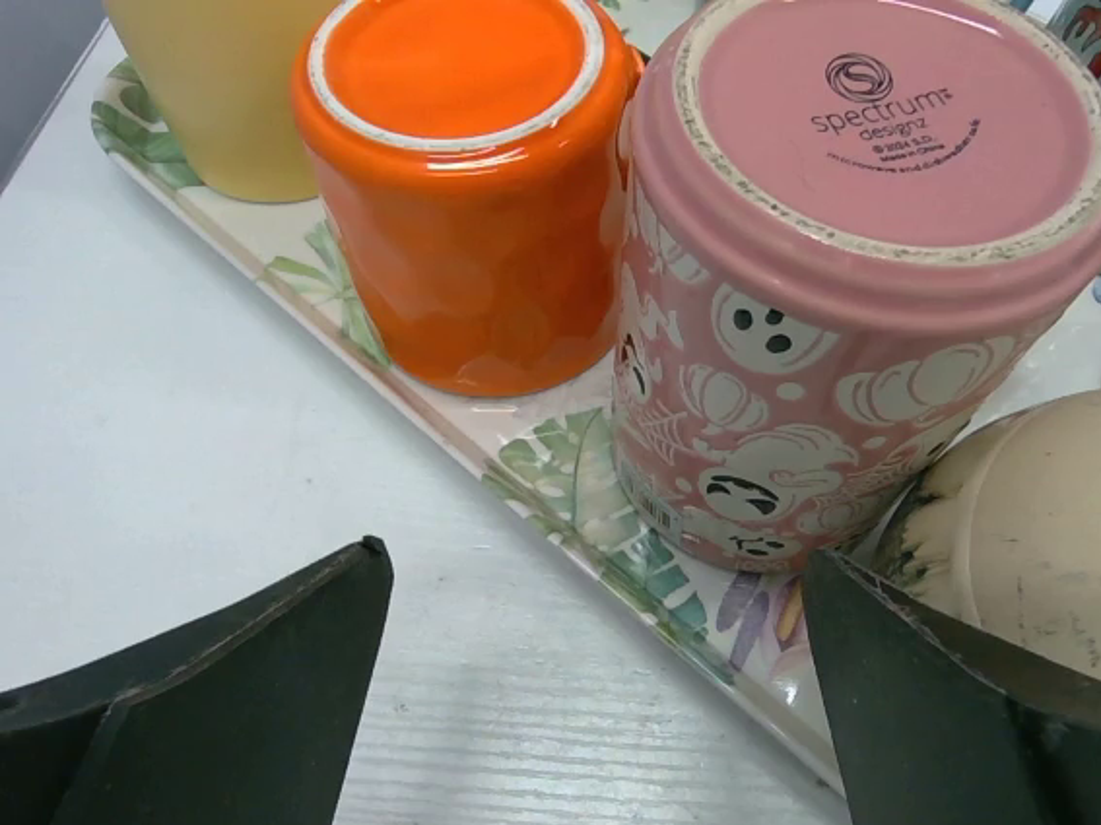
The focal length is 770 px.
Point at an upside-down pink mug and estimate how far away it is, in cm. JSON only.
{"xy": [855, 292], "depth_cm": 11.4}
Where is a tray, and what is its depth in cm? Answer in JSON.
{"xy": [583, 476], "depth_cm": 22.5}
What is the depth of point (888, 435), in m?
0.14
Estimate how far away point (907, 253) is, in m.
0.11
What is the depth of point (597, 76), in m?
0.17
